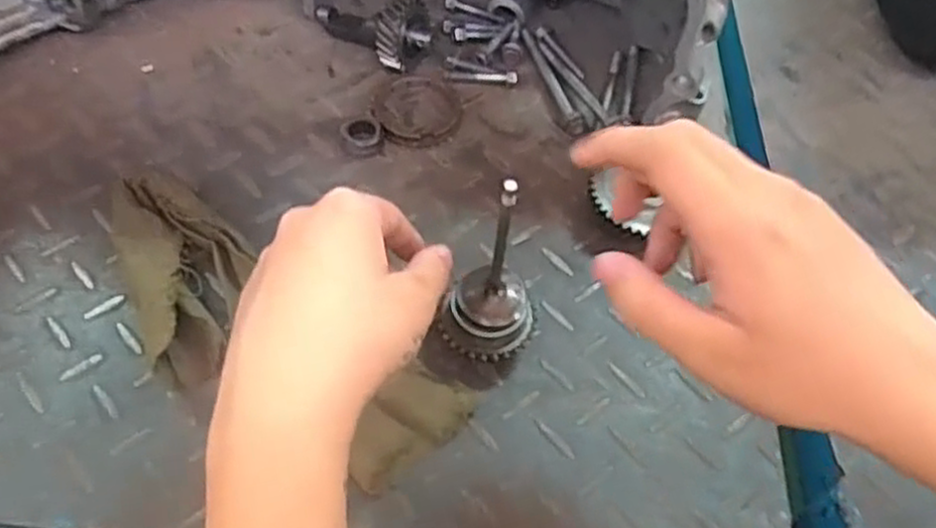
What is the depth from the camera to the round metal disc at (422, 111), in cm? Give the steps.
Edge pixels: (371, 111), (463, 111)
Actual size across the line of sight ≈ 6.4 cm
Size in pixels = 463 - 371 = 92 px
Focal length ≈ 760 px
Depth = focal length × actual size / size in pixels = 760 × 6.4 / 92 = 52.9 cm
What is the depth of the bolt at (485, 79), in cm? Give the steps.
Edge pixels: (444, 78), (518, 78)
Actual size across the line of sight ≈ 5.2 cm
Size in pixels = 518 - 444 = 74 px
Depth = focal length × actual size / size in pixels = 760 × 5.2 / 74 = 53.4 cm
